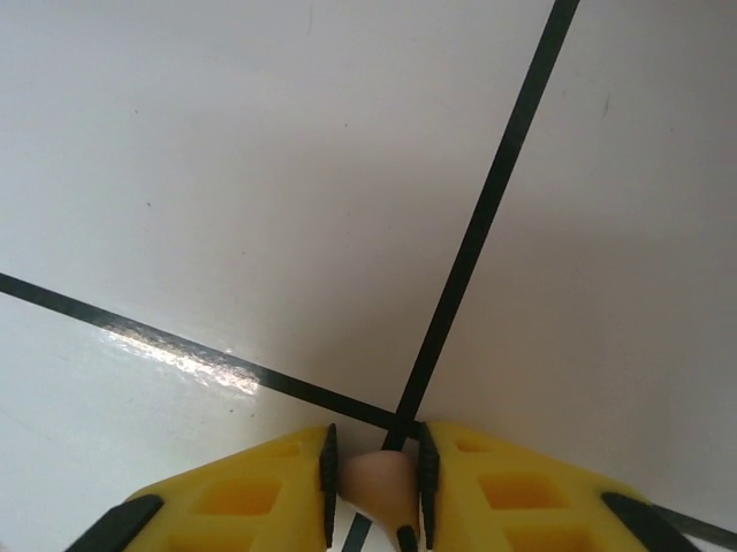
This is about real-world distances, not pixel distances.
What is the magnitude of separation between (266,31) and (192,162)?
0.090 ft

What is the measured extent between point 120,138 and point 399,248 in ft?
0.187

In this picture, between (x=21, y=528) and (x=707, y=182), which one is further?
(x=21, y=528)

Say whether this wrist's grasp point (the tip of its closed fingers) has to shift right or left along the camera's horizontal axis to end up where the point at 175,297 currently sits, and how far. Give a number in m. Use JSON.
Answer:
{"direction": "left", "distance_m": 0.041}

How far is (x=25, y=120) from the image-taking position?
0.283 ft

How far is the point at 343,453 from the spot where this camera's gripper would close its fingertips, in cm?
0.8

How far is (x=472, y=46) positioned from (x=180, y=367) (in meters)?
0.083

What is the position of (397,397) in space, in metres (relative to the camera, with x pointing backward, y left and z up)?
(-0.092, -0.006, -0.024)

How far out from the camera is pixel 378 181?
85 millimetres

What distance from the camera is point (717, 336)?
86 millimetres

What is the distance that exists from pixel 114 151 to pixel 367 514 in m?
0.087

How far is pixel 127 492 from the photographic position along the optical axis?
0.099 metres

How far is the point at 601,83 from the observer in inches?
3.12

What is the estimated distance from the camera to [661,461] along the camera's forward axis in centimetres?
9.0

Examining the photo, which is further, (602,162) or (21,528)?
(21,528)

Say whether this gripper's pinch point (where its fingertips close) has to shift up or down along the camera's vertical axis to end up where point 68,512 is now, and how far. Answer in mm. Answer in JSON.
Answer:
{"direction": "down", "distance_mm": 18}

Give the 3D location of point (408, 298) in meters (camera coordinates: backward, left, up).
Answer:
(-0.088, -0.008, -0.003)

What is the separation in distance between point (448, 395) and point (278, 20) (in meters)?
0.077

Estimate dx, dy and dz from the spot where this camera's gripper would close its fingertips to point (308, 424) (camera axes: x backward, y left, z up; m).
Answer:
(-0.001, 0.015, 0.005)

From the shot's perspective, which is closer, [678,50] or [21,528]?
[678,50]

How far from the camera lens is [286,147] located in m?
0.084

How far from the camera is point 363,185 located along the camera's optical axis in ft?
0.278

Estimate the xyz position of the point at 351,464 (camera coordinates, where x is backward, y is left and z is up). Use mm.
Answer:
(-92, 3, -37)

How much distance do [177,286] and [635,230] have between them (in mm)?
88

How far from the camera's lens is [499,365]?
3.52 inches
